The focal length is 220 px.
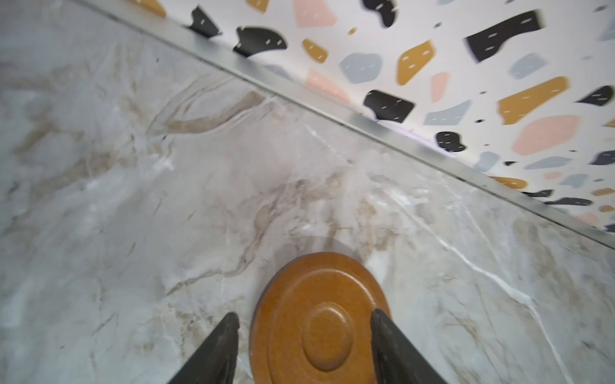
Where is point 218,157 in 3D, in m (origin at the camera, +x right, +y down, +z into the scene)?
(-0.065, -0.030, 0.164)

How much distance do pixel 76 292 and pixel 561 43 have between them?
362mm

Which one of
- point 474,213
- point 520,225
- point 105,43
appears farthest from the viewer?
point 520,225

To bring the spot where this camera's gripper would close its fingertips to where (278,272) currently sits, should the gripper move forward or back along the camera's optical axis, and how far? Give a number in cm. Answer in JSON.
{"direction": "forward", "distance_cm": 5.5}

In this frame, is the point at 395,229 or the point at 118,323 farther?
the point at 395,229

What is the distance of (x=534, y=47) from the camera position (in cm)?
17.0

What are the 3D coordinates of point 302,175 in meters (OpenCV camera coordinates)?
(-0.001, -0.019, 0.186)

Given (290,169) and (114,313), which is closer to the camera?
(114,313)

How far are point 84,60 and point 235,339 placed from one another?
199 millimetres

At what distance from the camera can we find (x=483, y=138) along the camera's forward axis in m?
0.261

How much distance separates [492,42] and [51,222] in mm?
325

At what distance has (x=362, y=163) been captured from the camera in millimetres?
212

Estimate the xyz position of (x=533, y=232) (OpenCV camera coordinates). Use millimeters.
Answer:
(303, 40, 283)

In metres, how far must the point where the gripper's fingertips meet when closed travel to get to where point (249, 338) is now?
0.068

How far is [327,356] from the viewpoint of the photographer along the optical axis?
0.148m

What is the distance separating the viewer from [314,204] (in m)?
0.182

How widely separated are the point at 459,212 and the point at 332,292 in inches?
7.19

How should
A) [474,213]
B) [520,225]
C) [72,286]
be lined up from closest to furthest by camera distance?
[72,286]
[474,213]
[520,225]

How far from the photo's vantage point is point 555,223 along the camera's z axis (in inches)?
12.25

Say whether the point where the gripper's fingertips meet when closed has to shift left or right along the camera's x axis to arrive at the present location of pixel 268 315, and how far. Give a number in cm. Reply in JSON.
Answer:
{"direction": "left", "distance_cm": 2.3}

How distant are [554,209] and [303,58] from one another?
0.452 m

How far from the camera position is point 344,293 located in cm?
16.0

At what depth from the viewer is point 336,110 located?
0.229 m

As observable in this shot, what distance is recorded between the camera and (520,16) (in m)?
0.155

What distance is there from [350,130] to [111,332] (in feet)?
0.749

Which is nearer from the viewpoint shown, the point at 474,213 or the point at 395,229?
the point at 395,229

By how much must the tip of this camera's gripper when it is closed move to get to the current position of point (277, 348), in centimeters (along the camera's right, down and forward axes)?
(-1.7, 3.9, 4.3)
